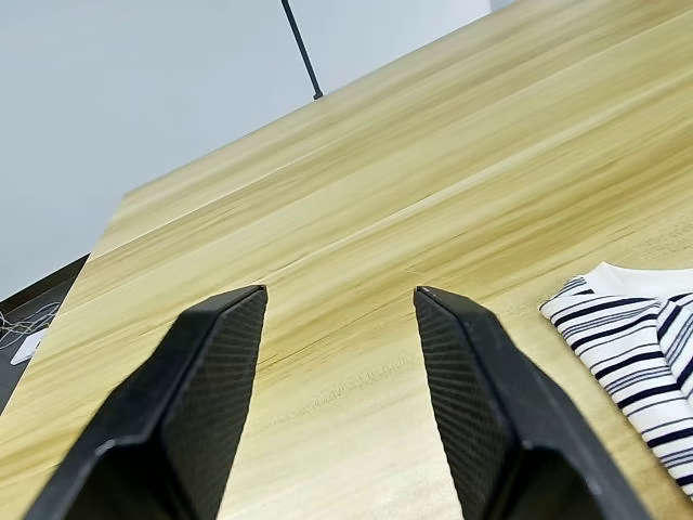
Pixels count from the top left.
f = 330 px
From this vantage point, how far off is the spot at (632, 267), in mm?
223
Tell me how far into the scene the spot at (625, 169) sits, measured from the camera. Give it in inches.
11.1
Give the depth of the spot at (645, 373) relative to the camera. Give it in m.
0.164
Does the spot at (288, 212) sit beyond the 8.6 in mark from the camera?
yep
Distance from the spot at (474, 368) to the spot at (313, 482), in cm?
17.9
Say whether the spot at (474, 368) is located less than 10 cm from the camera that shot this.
yep
